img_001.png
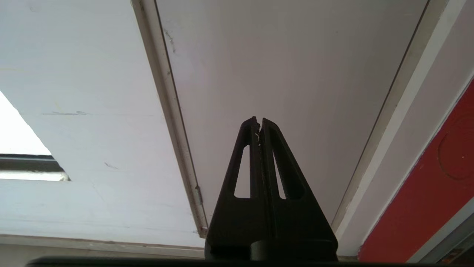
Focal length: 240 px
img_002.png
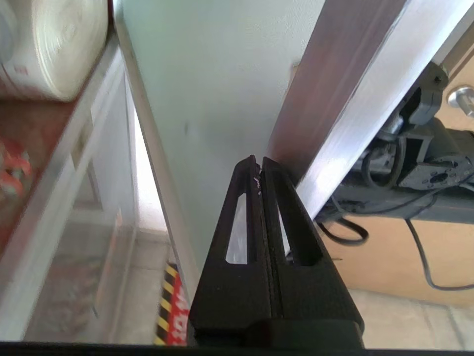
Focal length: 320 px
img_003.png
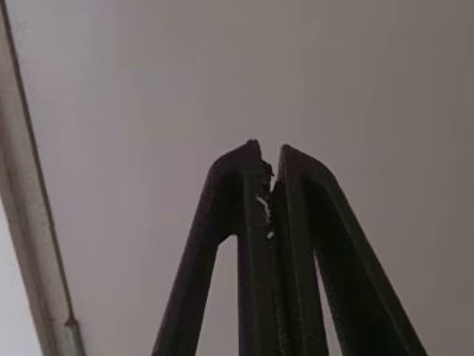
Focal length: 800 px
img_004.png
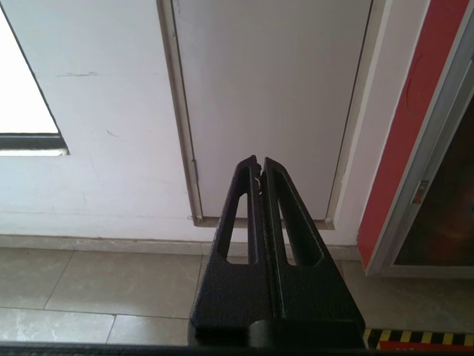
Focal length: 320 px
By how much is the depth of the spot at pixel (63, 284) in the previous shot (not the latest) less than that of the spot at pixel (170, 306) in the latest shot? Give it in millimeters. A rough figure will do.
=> 367
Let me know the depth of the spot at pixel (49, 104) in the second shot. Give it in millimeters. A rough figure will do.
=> 467
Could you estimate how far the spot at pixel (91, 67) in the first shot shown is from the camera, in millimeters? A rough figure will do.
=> 539
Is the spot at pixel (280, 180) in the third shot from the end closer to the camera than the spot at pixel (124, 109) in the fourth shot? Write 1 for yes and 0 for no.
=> 1
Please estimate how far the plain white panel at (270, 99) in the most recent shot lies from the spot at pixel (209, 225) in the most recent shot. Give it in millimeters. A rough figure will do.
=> 592
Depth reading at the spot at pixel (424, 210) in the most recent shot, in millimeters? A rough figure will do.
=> 935
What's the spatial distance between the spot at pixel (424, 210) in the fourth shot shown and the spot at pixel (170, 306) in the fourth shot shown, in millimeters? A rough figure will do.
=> 957
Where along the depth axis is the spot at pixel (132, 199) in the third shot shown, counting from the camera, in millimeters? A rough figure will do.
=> 790
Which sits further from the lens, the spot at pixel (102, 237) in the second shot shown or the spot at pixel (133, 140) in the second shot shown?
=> spot at pixel (133, 140) in the second shot shown
